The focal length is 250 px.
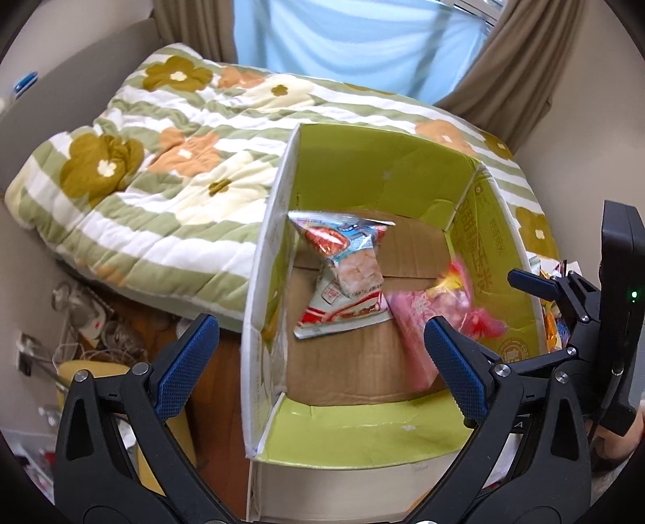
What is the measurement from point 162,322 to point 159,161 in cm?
65.5

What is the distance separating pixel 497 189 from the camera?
247mm

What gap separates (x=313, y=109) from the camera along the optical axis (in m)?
0.815

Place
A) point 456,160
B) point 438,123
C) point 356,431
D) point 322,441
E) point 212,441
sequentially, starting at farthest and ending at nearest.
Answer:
point 438,123
point 212,441
point 456,160
point 356,431
point 322,441

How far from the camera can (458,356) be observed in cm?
7.6

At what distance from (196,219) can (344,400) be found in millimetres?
478

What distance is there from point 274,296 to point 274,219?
0.061 m

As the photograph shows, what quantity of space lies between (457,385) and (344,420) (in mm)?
161

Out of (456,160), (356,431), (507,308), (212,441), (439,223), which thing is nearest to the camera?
(356,431)

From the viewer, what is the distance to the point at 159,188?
54.0 cm

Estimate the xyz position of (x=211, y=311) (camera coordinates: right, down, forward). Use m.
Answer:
(-0.233, 0.135, 0.474)

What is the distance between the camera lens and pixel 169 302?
1.545ft

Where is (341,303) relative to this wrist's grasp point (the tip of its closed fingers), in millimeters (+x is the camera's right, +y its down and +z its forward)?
(17, 14, 83)

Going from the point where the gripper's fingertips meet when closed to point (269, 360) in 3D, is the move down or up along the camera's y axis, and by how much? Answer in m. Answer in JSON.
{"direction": "down", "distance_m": 0.051}

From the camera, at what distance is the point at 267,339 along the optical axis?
168mm

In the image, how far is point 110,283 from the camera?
44.8 centimetres

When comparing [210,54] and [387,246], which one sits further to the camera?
[210,54]

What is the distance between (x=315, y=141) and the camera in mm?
260

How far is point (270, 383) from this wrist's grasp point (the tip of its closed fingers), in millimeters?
94

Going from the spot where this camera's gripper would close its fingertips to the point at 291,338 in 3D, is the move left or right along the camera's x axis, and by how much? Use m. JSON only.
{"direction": "left", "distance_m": 0.031}

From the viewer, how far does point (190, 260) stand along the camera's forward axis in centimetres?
44.8

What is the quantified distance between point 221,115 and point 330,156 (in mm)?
680

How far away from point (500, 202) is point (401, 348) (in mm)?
211

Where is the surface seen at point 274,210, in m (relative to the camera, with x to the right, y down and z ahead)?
(-0.036, -0.028, 0.187)

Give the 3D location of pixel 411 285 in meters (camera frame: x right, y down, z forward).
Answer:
(0.114, 0.049, 0.300)

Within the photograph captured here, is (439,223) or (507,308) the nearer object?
(507,308)

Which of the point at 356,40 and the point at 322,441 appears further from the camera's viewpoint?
the point at 356,40
